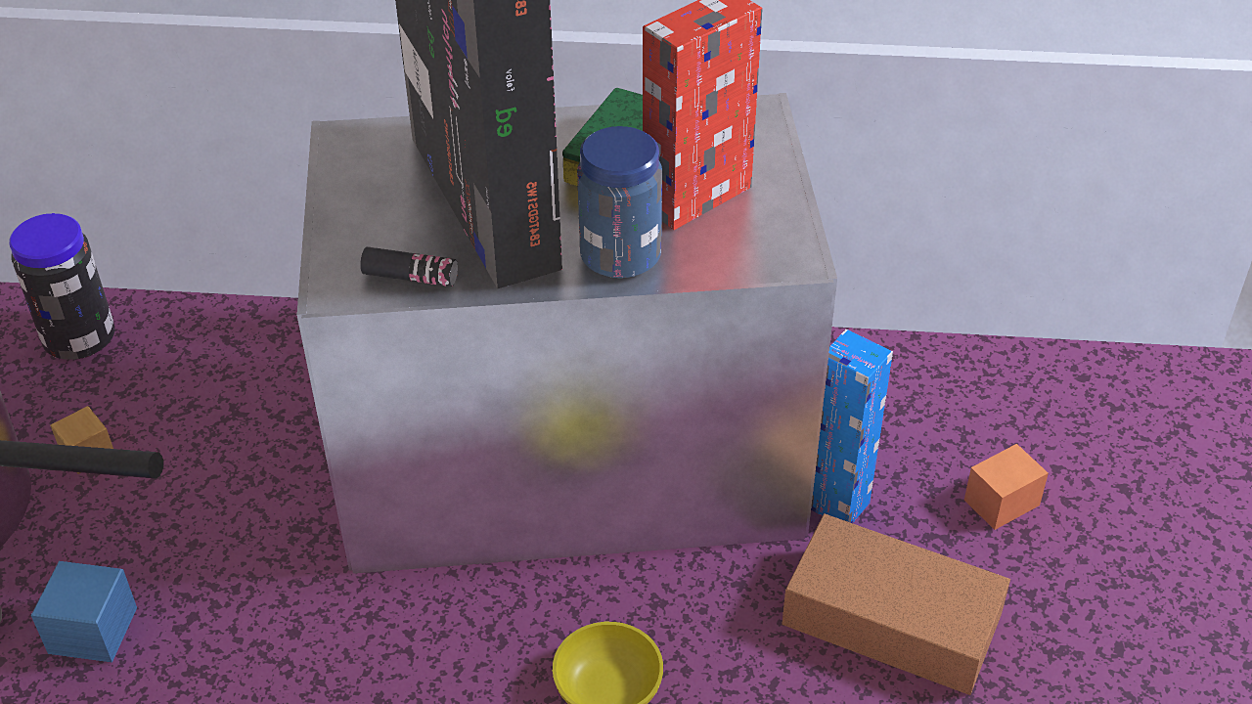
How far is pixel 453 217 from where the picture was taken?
50.26 inches

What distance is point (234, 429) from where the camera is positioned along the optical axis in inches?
60.34

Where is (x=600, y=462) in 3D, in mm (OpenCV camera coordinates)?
(-21, 91, 1338)

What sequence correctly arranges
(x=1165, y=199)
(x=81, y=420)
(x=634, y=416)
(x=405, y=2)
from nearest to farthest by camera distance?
(x=405, y=2), (x=634, y=416), (x=81, y=420), (x=1165, y=199)

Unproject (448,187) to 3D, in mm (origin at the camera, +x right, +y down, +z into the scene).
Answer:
(-139, -129, 1271)

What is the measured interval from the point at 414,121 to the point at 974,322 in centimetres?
94.4

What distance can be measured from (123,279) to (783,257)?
1154 millimetres

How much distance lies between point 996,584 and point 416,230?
554 millimetres

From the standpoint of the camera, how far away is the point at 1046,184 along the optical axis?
1.866 metres

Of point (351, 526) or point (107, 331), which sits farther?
point (107, 331)

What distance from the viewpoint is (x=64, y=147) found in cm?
195.2

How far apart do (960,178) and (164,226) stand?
3.201 ft

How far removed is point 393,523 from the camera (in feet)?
4.491

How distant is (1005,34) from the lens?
3.164 metres

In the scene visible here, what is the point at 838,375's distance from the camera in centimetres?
132.7

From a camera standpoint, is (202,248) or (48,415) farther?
(202,248)

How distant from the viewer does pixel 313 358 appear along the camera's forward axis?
1225 millimetres
